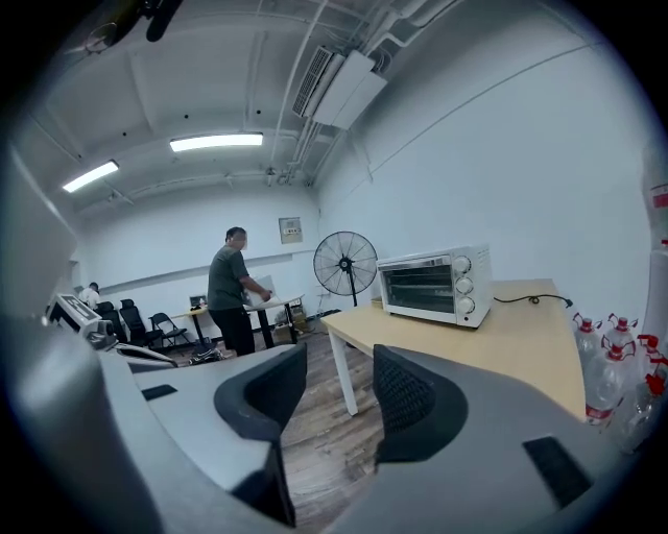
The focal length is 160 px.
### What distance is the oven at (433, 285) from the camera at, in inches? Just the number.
20.3

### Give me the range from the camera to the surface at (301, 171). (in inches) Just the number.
114.8

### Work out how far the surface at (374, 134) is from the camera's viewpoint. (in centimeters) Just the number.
164.4

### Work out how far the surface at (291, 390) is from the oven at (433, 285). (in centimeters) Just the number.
57.9

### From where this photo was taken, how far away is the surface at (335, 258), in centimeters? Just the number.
195.9

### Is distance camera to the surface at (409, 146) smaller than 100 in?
yes

